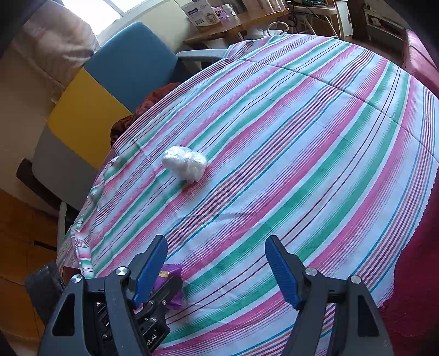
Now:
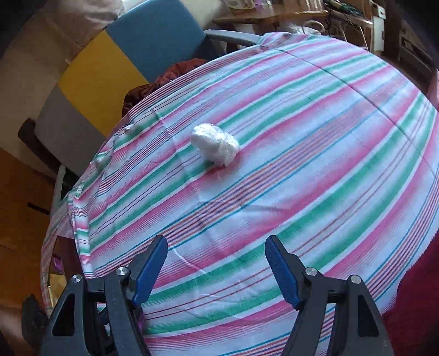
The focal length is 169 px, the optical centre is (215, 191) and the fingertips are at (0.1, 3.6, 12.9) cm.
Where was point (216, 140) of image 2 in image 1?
[183, 160]
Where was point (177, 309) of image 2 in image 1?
[170, 320]
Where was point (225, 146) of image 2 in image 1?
[192, 164]
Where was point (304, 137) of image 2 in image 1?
[267, 139]
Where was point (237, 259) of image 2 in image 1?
[215, 267]
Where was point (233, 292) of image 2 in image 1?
[216, 299]
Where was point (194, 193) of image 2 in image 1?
[173, 211]
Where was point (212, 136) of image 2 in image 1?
[180, 156]
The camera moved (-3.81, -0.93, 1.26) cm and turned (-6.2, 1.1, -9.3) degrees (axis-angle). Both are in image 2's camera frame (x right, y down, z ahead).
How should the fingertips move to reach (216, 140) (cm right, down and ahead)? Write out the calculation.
In image 1: (183, 160)
Lens distortion: small
Without the rotation = (183, 160) rotated by (6.2, -1.1, 9.3) degrees = (186, 135)
Disparity in x = 186 - 216 = -30 px
Pixels from centre = 186 - 215 = -29 px
Depth = (focal length * move right - pixels from centre * move ahead) / disparity = (169 * (-3.81) - (-29) * 1.26) / (-30) = (-643.89 - (-36.54)) / (-30) = -607.35 / (-30) = 20.2 cm
Right of the camera ≈ 0.0 cm
Down from the camera ≈ -6.3 cm
From the fingertips = (right, down, depth) - fingertips = (0.0, -6.3, 20.2) - (0.1, 3.6, 12.9) = (-0.1, -9.9, 7.3) cm
Between the fingers? no
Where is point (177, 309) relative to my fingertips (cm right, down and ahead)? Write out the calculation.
In image 1: (170, 320)
Lens distortion: too large to triangulate
Estimated depth ≈ 16.3 cm
Right of the camera ≈ -4.6 cm
Down from the camera ≈ 14.2 cm
From the fingertips = (right, down, depth) - fingertips = (-4.6, 14.2, 16.3) - (0.1, 3.6, 12.9) = (-4.7, 10.6, 3.4) cm
Between the fingers? no
